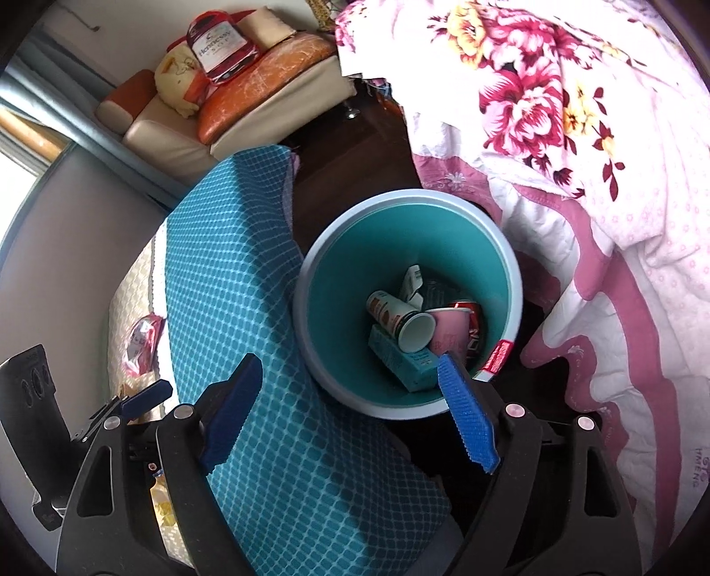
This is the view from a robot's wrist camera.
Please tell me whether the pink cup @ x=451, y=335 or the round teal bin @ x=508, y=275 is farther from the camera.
The pink cup.
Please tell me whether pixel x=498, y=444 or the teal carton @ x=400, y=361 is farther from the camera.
The teal carton @ x=400, y=361.
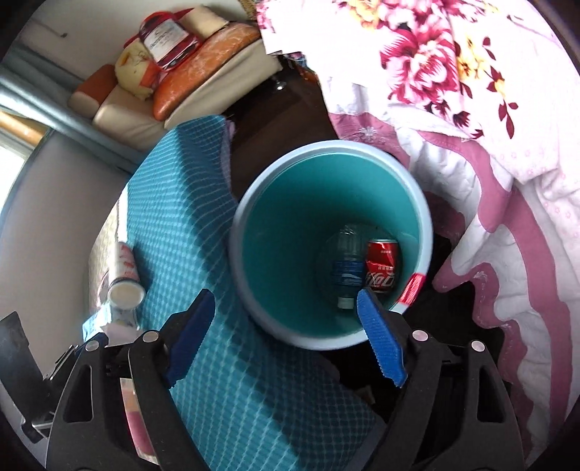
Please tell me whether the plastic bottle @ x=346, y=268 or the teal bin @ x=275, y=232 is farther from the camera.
The plastic bottle.
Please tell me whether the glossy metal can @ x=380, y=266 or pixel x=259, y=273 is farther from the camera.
The glossy metal can @ x=380, y=266.
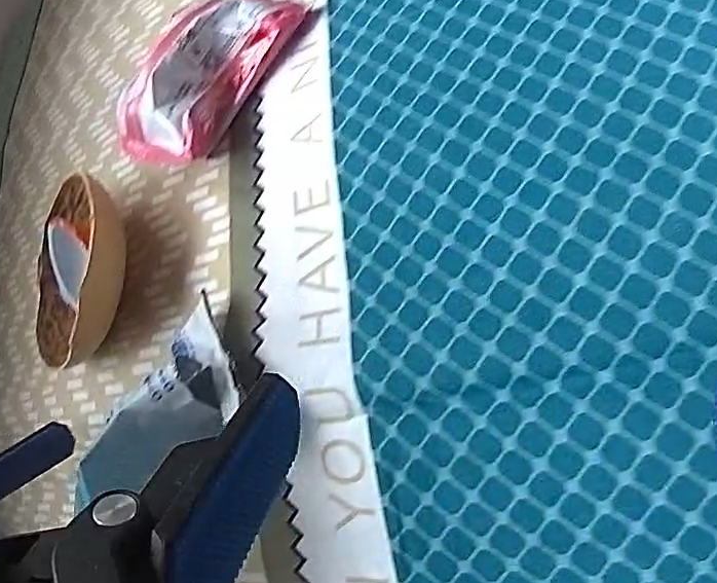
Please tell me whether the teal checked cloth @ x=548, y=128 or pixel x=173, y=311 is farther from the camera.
Pixel x=173, y=311.
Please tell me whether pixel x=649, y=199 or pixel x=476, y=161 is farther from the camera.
Pixel x=476, y=161.
